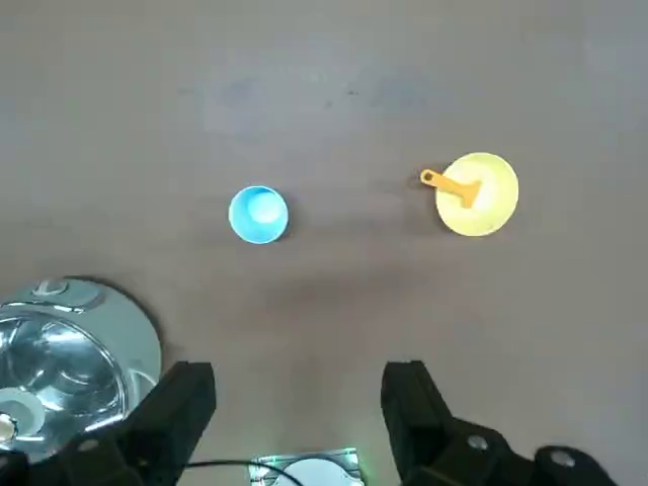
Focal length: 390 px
1. Where along the depth axis is the steel pot seen at [61, 354], counting from the camera (m)?
0.584 metres
2. Now find how far the table seen at [334, 81] is from the spot at [368, 373]. In m, please.
0.467 metres
3. Can you tell how far the table seen at [334, 81] is from the camera (m)?
0.553 metres
4. Checking: how far is the yellow cup seen at [482, 195] from my camera right now (m)?
0.593 metres
